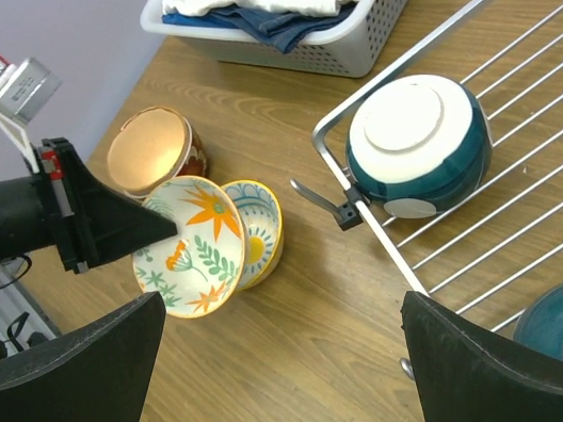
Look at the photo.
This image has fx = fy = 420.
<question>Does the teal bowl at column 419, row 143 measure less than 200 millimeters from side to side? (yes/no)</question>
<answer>Yes</answer>
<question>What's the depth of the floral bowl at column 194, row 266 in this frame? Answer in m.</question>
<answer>Approx. 0.397 meters</answer>
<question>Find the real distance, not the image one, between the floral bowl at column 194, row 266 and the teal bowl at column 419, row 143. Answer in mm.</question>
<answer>Approx. 230 millimeters</answer>
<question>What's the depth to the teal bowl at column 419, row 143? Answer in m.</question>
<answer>Approx. 0.292 meters</answer>
